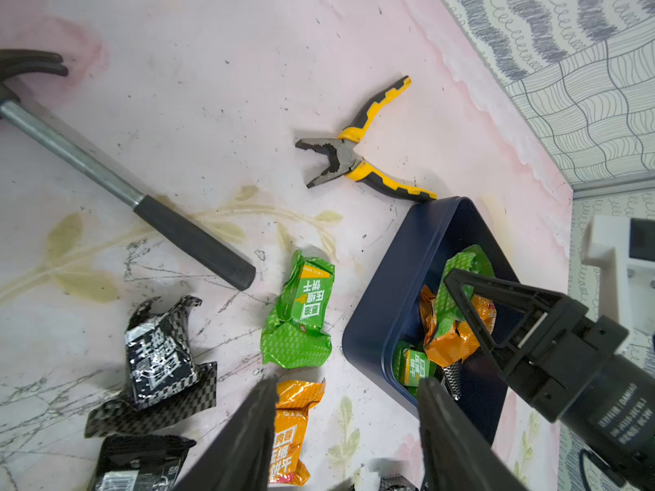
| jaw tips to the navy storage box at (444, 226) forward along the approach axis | 6.6 inches |
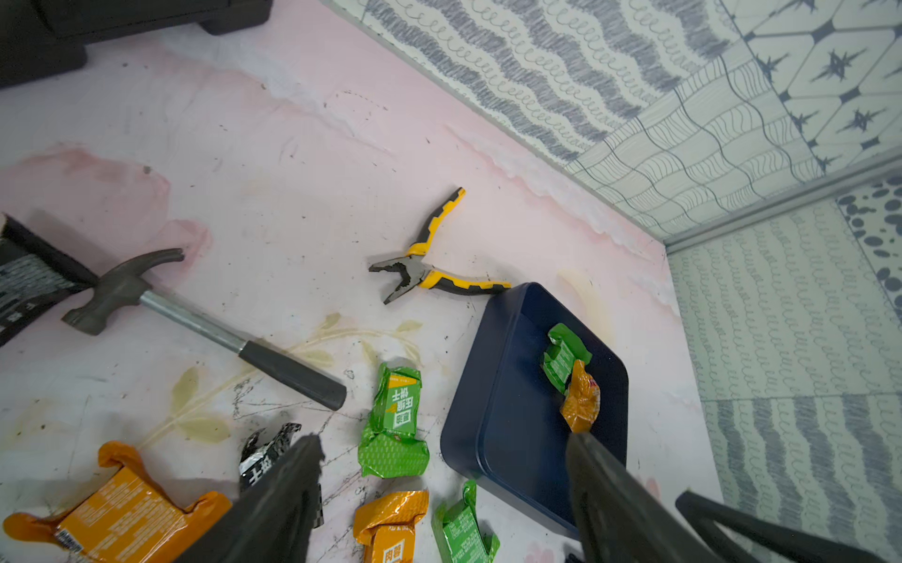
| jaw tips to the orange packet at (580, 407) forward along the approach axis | 8.0 inches |
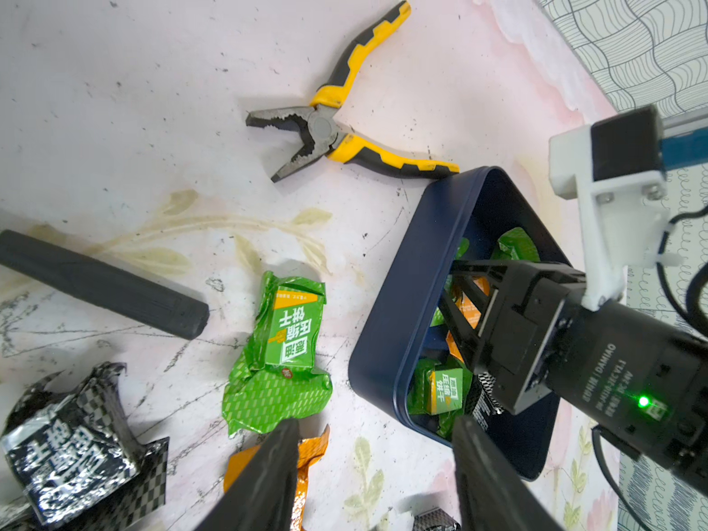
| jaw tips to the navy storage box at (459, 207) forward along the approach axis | 5.7 inches |
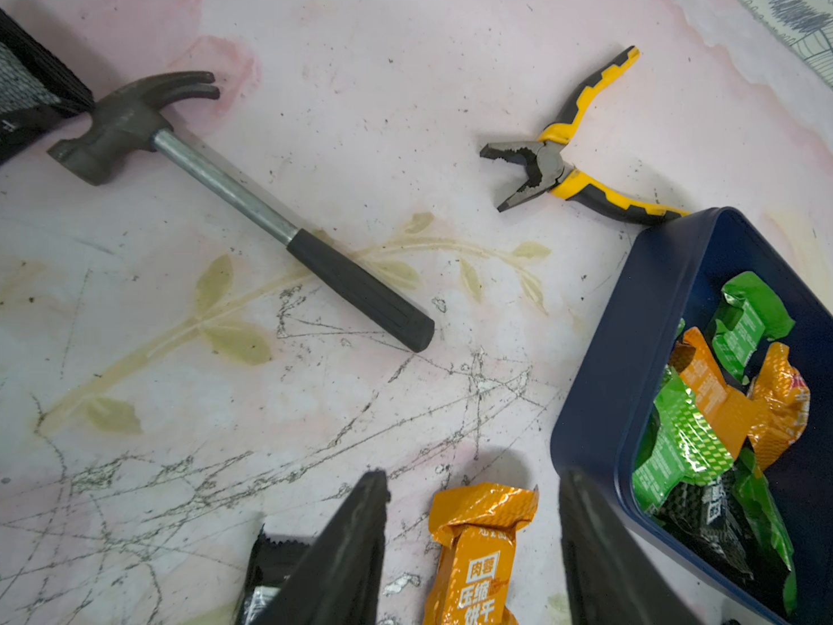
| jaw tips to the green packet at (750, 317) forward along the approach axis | 7.2 inches |
